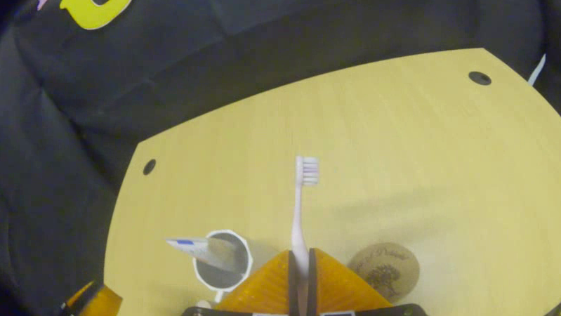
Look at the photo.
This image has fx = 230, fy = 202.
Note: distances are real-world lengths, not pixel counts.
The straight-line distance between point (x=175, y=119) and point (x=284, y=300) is 720mm.
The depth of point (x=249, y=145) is 476mm.
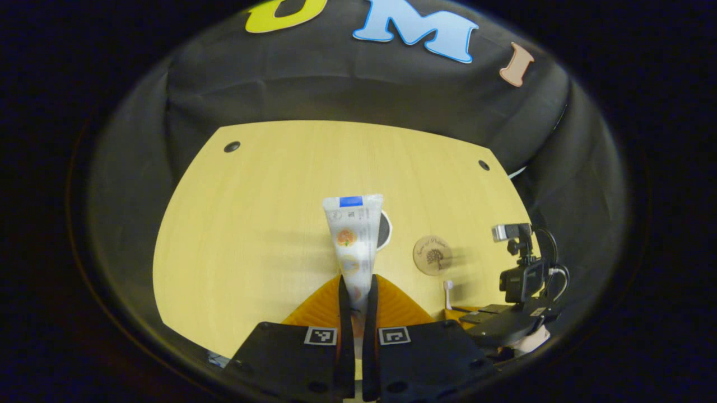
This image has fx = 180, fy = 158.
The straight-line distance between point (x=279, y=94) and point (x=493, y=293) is 1030mm.
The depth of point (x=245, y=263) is 303mm.
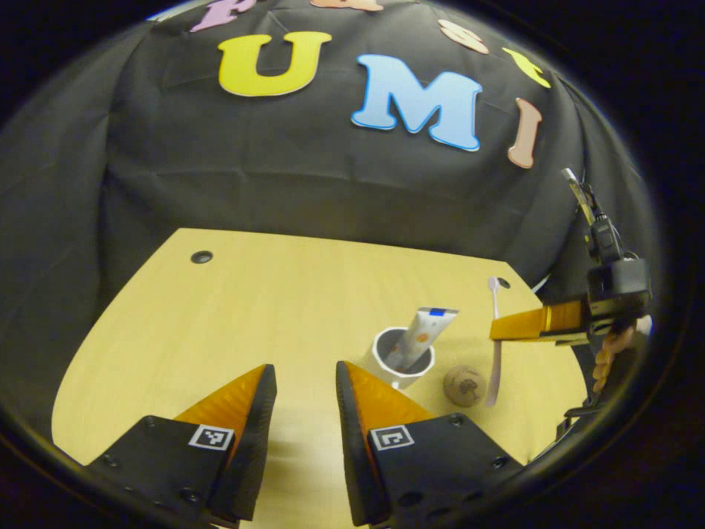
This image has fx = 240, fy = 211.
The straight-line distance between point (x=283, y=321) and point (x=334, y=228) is 445mm.
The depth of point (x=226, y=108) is 499mm.
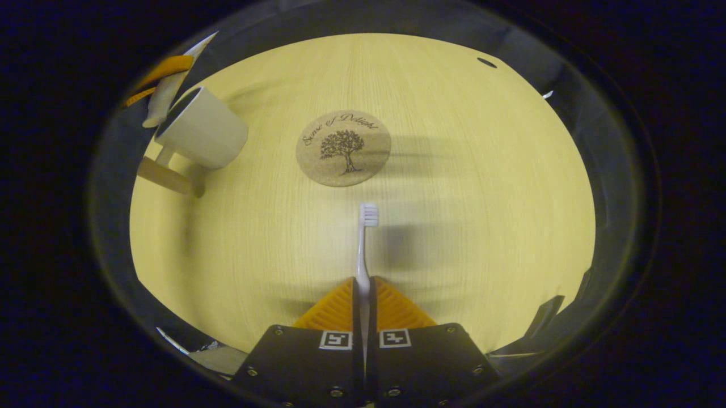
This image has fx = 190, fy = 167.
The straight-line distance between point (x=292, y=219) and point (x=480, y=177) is 192mm.
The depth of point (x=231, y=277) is 152mm.
